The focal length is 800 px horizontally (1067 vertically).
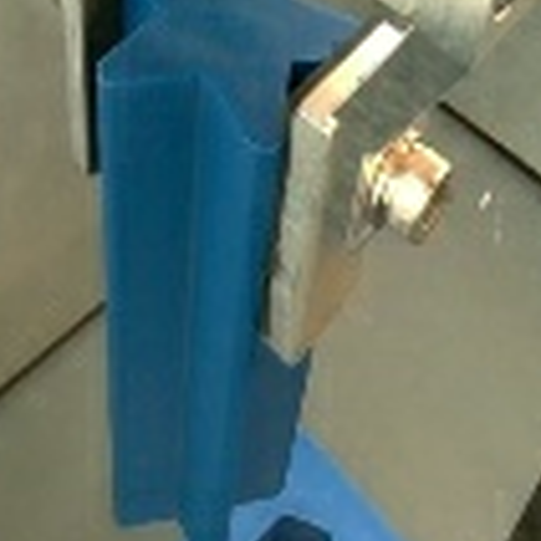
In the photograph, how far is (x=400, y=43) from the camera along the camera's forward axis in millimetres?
114

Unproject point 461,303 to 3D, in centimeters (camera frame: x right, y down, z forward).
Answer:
(12.5, 1.8, 55.6)

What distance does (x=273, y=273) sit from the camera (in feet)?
0.42

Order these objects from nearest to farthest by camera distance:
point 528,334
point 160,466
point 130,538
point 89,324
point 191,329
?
point 191,329
point 160,466
point 130,538
point 89,324
point 528,334

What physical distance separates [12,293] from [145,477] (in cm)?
32.5

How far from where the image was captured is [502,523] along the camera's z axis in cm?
46.5

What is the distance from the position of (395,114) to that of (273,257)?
25mm

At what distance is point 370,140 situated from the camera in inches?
4.46

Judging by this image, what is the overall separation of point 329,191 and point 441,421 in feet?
1.33

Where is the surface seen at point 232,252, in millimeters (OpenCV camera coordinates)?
(-6, -2, 127)

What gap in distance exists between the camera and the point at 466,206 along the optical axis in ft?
2.01

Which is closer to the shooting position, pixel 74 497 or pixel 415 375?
pixel 74 497

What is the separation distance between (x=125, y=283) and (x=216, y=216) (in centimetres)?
2.1

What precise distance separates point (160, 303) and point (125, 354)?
1.1 centimetres

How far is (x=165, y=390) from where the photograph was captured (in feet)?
0.51

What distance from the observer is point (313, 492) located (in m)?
0.40

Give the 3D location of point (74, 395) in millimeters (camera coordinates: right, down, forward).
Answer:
(-119, 57, 473)

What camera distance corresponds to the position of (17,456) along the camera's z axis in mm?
443

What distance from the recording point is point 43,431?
1.493 feet

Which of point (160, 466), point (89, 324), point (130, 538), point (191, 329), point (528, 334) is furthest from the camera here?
point (528, 334)

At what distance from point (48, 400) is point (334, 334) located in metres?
0.19

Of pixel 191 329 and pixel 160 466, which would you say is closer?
pixel 191 329

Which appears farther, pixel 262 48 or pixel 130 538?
pixel 130 538
